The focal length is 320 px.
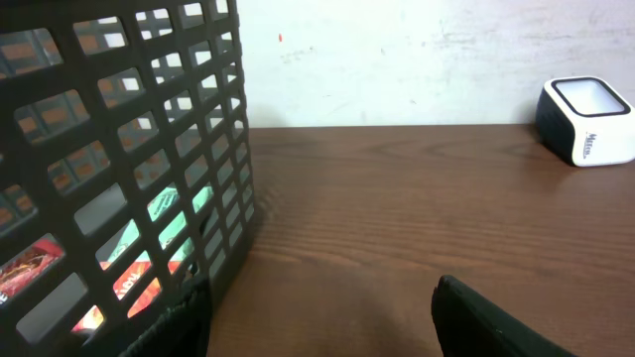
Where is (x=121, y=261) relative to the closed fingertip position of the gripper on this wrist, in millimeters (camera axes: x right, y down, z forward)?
(-100, 8, 68)

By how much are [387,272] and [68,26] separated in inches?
11.34

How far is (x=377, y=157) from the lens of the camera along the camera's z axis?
50.2 centimetres

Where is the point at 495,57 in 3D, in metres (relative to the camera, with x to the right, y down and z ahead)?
(0.281, -0.195, 0.511)

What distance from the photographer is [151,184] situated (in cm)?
17.9

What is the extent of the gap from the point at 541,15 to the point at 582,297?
0.41 m

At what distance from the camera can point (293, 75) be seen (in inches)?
23.27

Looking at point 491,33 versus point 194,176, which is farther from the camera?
point 491,33

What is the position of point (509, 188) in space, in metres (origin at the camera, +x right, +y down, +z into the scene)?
(0.237, 0.013, 0.401)

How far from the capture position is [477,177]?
429mm

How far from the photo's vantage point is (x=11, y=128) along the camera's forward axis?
10.8cm

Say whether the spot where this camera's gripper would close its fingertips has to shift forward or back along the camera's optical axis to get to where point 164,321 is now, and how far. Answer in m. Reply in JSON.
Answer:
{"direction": "back", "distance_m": 0.023}

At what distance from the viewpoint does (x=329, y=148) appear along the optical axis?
21.47 inches

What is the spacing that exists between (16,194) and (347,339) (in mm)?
359

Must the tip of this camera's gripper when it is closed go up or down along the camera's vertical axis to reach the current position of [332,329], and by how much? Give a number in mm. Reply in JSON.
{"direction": "down", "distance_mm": 90}

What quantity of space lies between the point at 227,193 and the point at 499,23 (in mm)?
478

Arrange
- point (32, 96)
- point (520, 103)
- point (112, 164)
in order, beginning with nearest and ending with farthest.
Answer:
point (32, 96), point (112, 164), point (520, 103)

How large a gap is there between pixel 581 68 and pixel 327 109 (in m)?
0.41

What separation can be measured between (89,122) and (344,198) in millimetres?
314

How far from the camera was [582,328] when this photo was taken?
24.5cm

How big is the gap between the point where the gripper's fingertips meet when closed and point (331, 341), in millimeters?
186

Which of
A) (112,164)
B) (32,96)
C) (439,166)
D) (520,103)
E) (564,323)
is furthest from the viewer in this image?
(520,103)

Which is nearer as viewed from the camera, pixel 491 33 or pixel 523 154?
pixel 523 154

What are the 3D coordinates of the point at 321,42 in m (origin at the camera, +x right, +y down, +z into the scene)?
(0.004, -0.234, 0.551)

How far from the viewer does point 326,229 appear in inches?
14.55

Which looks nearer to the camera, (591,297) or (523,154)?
(591,297)

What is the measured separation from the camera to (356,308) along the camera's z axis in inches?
10.95
